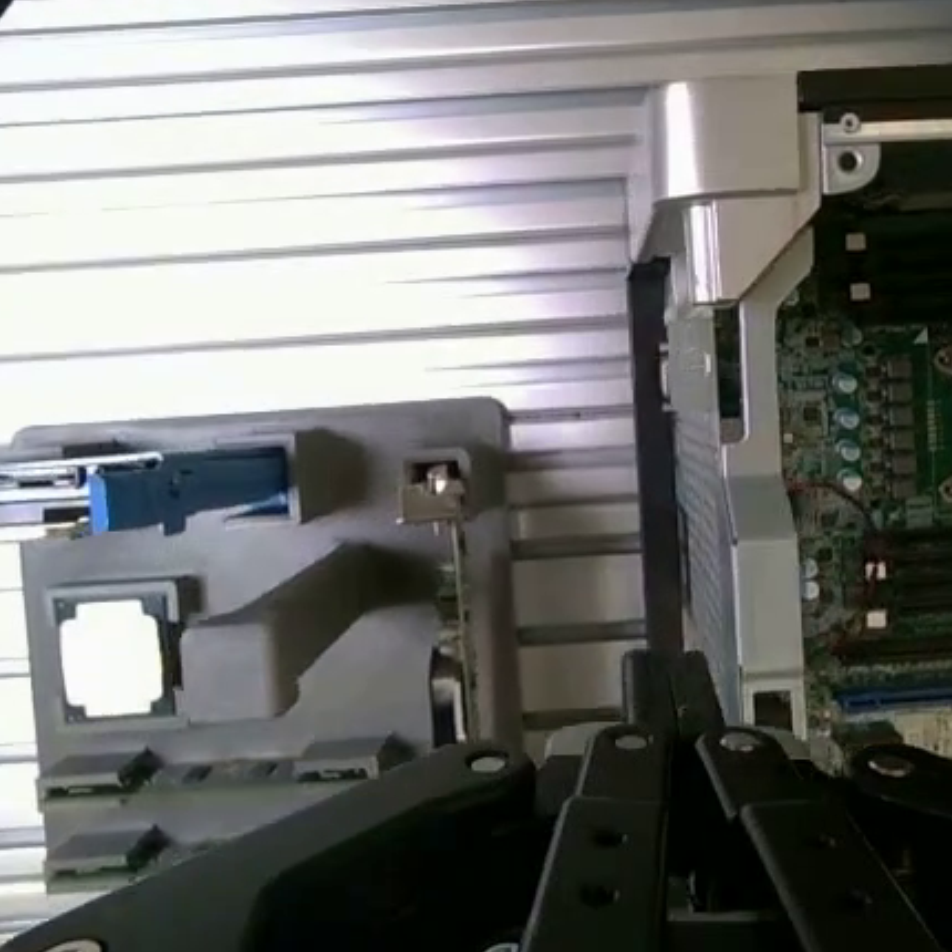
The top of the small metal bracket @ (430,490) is 7.1 cm above the table.
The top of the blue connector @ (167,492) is 16.6 cm above the table.
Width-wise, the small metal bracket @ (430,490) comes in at 2.5 cm.
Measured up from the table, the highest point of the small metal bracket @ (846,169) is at 16.4 cm.
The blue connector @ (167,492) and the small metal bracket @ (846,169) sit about 21.1 cm from each other.
